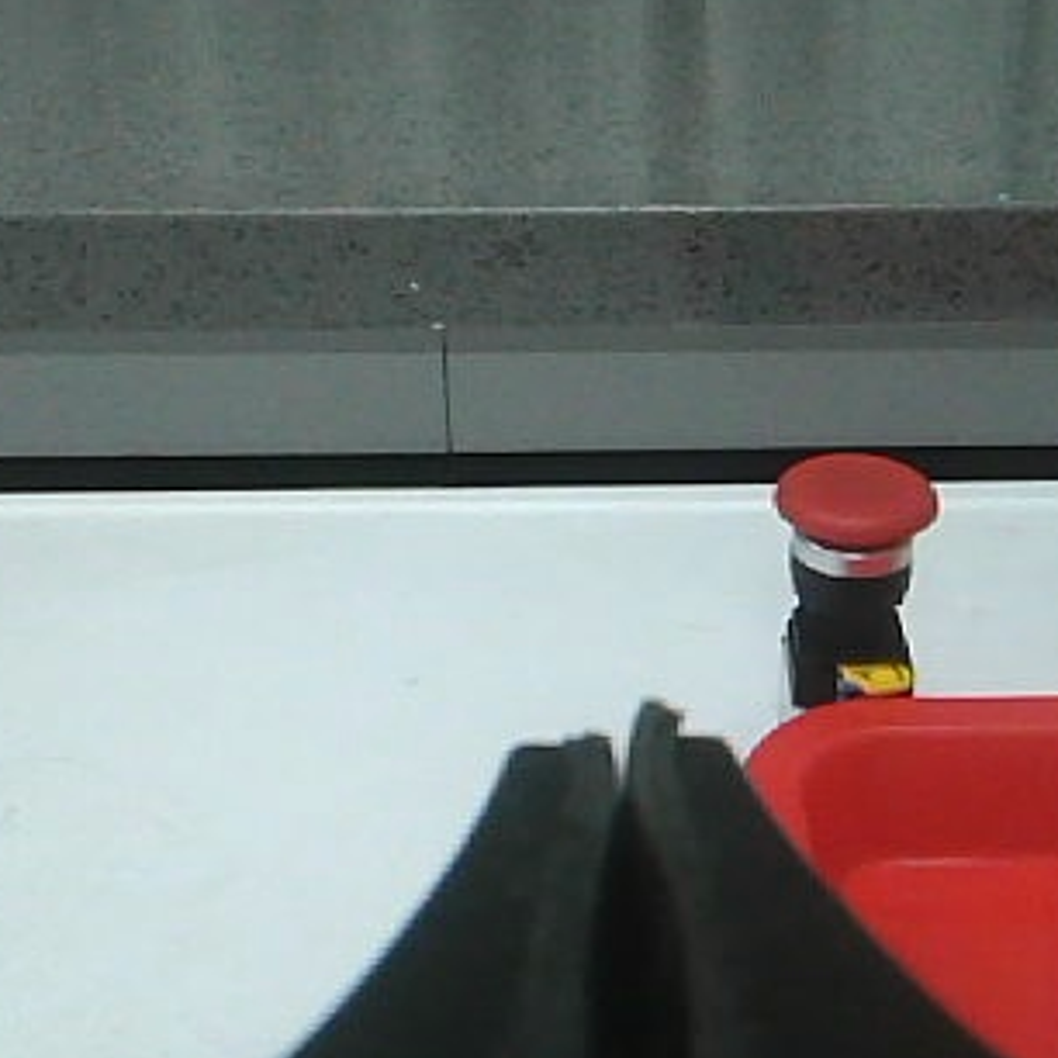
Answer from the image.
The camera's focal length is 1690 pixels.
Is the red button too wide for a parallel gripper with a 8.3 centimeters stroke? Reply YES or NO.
NO
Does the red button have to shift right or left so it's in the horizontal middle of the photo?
Left
